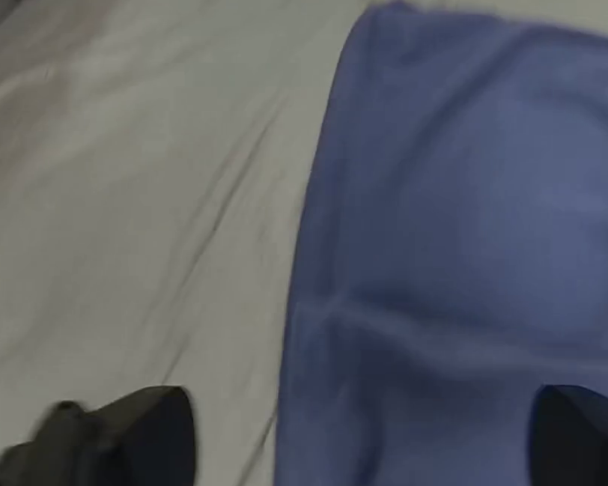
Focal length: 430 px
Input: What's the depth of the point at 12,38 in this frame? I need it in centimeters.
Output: 37.8 centimeters.
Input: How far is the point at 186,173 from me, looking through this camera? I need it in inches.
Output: 10.0 inches.
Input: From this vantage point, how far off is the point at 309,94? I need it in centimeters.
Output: 27.5 centimeters.
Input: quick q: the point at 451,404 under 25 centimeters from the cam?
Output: Yes.
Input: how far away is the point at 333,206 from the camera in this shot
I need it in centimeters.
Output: 23.0 centimeters.
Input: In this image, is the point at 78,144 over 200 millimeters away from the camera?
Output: Yes.
